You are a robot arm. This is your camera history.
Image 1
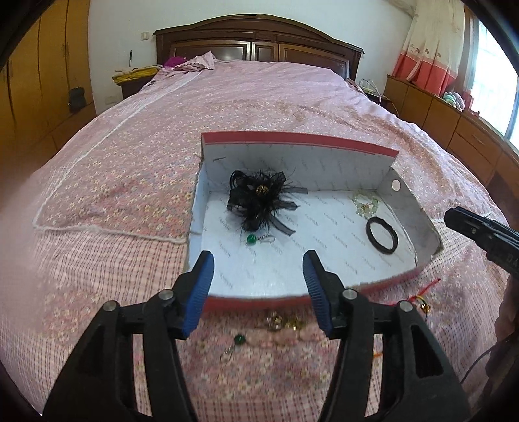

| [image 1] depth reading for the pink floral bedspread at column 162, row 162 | 0.301 metres |
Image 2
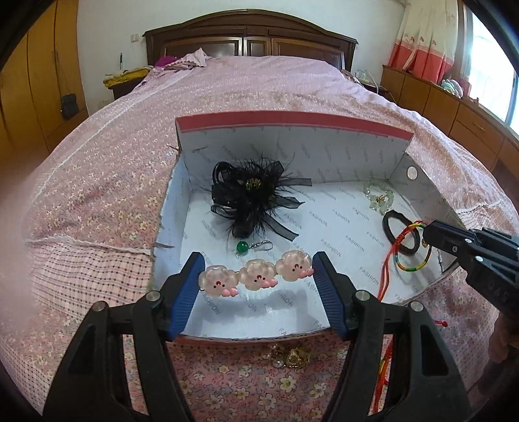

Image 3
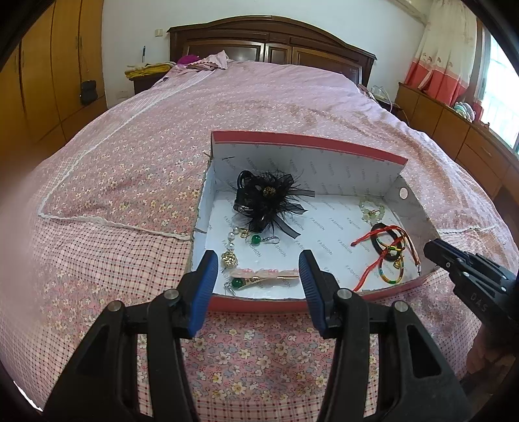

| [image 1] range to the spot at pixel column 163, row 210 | 0.227 metres |
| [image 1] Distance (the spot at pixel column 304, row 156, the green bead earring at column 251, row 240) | 0.120 metres |
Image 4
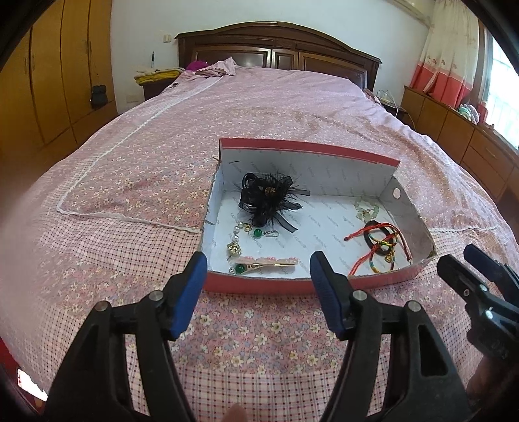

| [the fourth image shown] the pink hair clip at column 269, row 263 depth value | 0.198 metres |
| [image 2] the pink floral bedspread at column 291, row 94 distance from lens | 0.506 metres |
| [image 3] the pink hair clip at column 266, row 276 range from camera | 0.169 metres |
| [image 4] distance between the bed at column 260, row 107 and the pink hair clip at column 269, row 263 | 0.594 metres |
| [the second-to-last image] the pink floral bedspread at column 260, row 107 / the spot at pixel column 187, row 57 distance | 1.217 metres |
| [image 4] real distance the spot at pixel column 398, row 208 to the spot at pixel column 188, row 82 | 1.348 metres |
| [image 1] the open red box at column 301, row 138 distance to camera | 0.219 metres |
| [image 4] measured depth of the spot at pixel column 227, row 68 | 1.210 metres |
